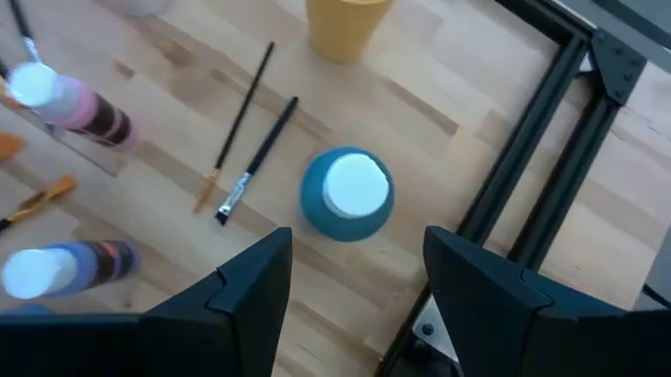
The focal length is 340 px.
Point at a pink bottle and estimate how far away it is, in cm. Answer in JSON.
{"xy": [70, 108], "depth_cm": 21.6}
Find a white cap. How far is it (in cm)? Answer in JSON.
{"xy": [40, 270], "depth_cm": 18.6}
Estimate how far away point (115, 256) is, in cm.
24.9
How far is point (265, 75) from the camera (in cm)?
31.7
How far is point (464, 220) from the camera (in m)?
0.314
